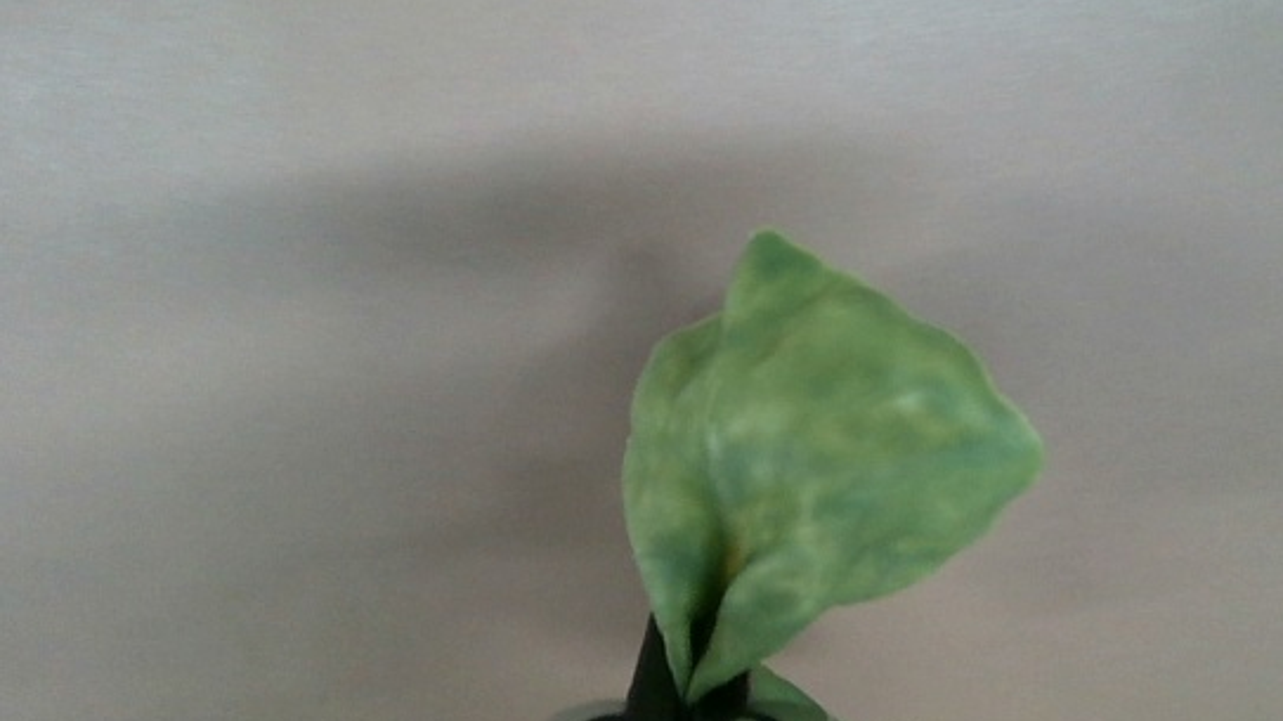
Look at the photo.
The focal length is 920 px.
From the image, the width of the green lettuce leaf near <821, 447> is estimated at 6 centimetres.
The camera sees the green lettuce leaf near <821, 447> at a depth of 15 centimetres.
